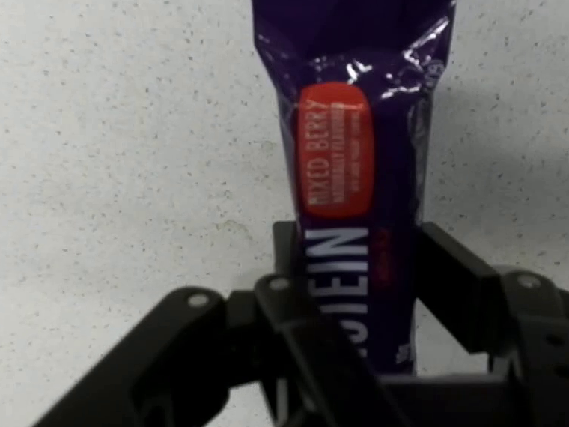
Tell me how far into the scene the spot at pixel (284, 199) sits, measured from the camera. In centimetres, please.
Approximately 34 cm.
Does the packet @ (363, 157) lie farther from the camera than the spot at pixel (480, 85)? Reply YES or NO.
NO
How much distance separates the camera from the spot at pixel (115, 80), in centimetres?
The spot at pixel (115, 80) sits about 32 cm away.
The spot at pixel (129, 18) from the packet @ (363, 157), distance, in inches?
About 8 in, straight-line.
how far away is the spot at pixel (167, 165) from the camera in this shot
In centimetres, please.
Close to 34 cm.
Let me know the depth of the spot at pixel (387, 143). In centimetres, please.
Roughly 14 cm.
